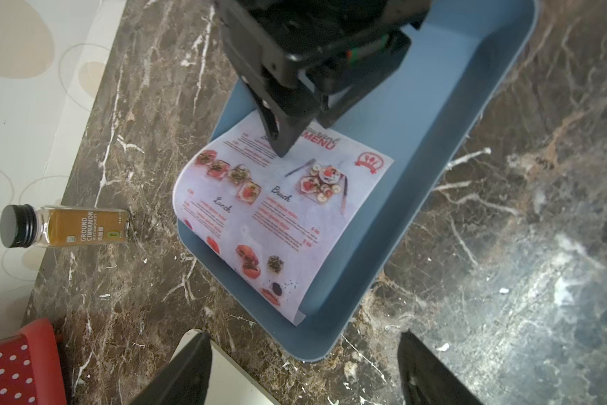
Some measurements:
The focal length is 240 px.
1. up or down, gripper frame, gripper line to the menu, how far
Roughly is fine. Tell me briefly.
1 cm up relative to the gripper axis.
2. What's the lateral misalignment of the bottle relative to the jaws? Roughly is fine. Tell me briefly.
28 cm to the left.
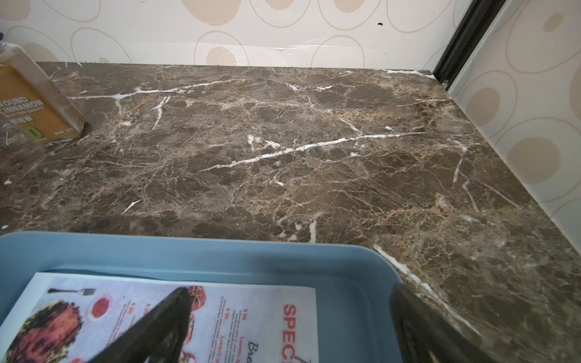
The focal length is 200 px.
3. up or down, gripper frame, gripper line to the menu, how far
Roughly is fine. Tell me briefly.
5 cm down relative to the gripper axis.
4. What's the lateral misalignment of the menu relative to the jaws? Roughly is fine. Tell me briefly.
15 cm to the left.
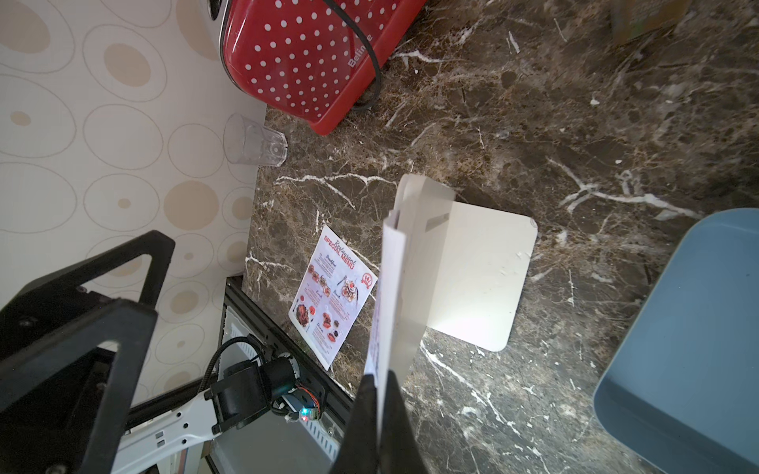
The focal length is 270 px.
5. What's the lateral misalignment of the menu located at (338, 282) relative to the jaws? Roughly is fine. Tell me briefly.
7 cm to the left.
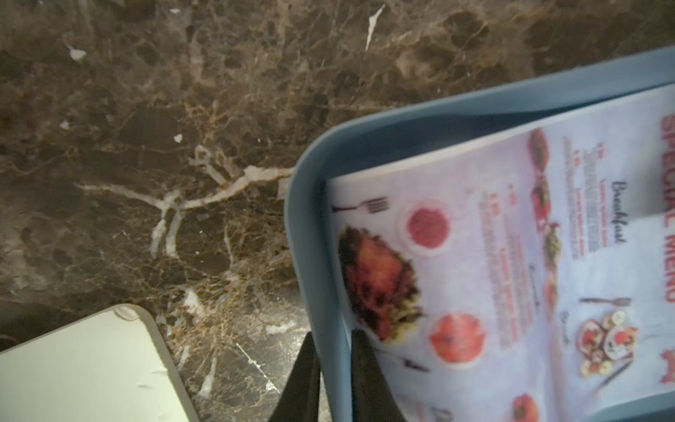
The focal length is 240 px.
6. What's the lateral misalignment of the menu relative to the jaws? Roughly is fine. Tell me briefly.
11 cm to the right.
